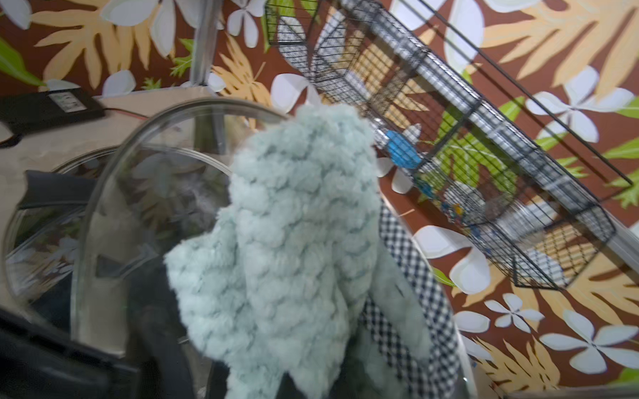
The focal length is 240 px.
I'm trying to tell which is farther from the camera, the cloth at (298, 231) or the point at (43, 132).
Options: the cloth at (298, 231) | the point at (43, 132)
the point at (43, 132)
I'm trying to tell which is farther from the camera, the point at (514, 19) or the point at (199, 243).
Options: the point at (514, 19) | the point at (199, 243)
the point at (514, 19)
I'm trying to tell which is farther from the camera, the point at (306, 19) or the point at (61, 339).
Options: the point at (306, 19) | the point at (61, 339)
the point at (306, 19)
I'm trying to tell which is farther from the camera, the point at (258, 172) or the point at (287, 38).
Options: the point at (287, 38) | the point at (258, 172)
the point at (287, 38)
